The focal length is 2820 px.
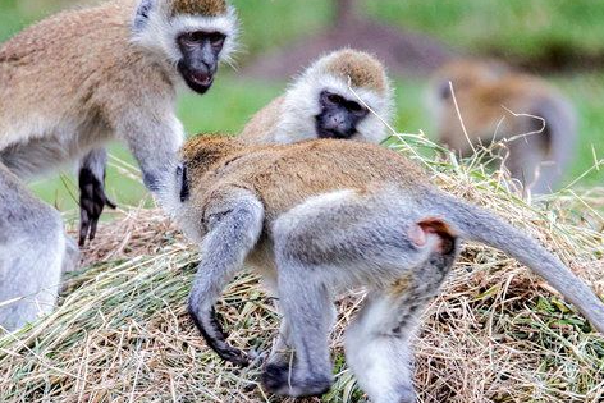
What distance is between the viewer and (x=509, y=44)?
27.9 meters

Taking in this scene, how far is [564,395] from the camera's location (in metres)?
9.96

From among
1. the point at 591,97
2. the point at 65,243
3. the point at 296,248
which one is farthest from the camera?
the point at 591,97

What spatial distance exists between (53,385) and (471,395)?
63.1 inches

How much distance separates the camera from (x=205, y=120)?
21.8 metres

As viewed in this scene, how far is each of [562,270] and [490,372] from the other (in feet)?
4.96

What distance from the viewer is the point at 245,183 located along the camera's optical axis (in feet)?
31.0

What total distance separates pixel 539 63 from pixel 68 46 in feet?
49.1

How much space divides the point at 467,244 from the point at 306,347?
7.16ft

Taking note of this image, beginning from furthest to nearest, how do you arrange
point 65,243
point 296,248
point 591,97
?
point 591,97 > point 65,243 > point 296,248

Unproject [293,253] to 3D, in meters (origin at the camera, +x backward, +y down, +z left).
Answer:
(-8.86, 0.16, 0.03)

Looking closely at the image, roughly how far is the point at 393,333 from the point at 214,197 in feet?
2.80

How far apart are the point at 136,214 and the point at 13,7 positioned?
60.4ft

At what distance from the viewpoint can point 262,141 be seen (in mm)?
12681

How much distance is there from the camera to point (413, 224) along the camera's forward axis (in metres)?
8.76

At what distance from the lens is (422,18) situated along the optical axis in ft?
97.2

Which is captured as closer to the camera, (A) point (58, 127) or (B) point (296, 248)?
(B) point (296, 248)

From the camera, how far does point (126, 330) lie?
34.6 feet

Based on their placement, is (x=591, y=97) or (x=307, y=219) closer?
(x=307, y=219)

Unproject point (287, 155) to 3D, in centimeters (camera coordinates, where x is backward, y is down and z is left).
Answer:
(-962, -16, 5)

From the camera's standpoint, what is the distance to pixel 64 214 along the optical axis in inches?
537

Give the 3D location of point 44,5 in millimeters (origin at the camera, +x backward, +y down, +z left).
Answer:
(-31122, -2158, 2843)

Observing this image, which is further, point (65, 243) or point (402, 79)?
point (402, 79)
